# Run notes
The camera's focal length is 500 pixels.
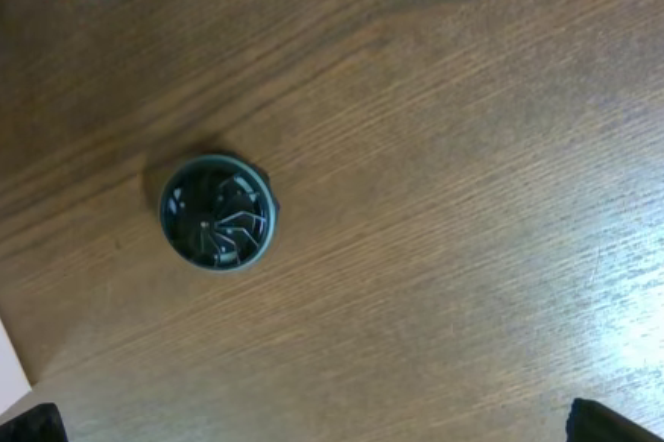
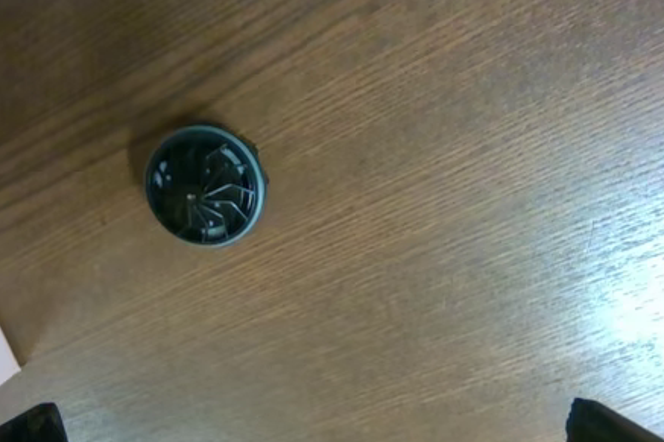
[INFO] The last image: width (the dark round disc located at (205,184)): 53 mm
